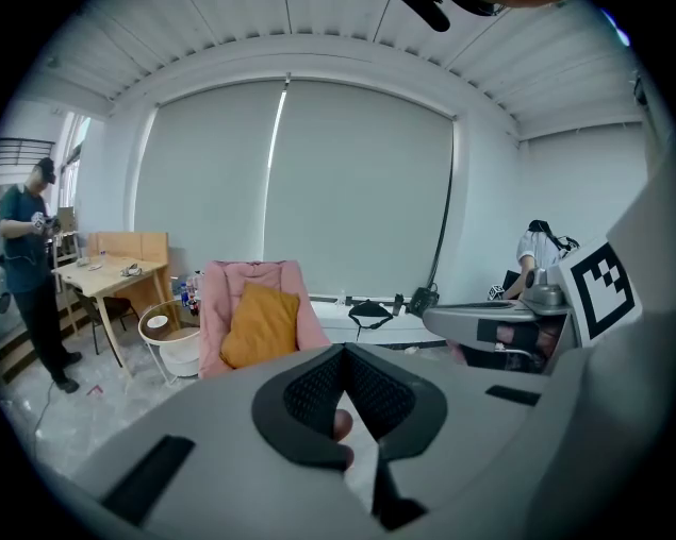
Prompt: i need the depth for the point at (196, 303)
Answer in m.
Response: 0.91

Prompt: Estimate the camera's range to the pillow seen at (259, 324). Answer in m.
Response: 0.75

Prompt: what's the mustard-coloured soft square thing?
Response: a cushion

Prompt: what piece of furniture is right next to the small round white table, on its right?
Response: a pink chair

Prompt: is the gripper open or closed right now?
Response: the gripper's tips are together, so it looks closed.

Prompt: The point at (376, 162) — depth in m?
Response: 1.26

